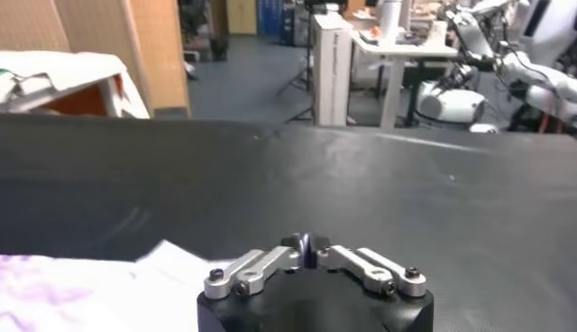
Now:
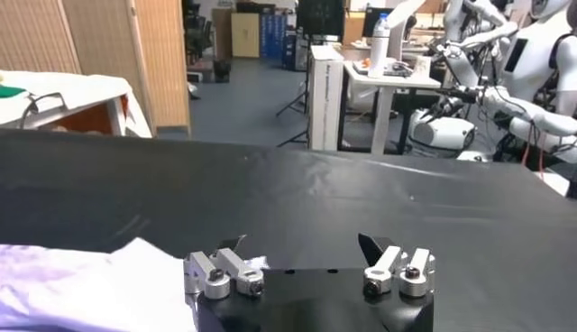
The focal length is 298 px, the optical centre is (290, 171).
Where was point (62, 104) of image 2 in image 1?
[50, 85]
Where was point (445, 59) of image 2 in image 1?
[455, 26]
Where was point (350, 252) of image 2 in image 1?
[390, 243]
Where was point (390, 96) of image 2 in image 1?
[402, 67]
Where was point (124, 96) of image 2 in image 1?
[118, 75]
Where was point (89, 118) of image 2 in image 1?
[82, 101]
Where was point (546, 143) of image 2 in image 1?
[566, 113]
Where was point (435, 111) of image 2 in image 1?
[446, 83]
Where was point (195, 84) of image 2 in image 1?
[192, 63]
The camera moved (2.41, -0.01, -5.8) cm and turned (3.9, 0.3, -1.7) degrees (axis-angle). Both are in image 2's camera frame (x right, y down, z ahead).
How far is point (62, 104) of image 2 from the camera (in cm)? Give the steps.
Same point in image 1: (50, 85)
Lens distortion: small
Without the rotation = (50, 85) rotated by (-3.9, -0.3, 1.7) degrees = (54, 99)
Shift in x = 54 - 62 = -8 px, too small to triangulate
Estimated depth ~ 87.7 cm
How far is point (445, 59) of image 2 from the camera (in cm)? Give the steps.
Same point in image 1: (455, 26)
Lens distortion: small
Without the rotation = (455, 26) rotated by (-3.9, -0.3, 1.7) degrees = (452, 55)
Shift in x = 452 - 445 = 7 px, too small to triangulate
Estimated depth ~ 226.2 cm
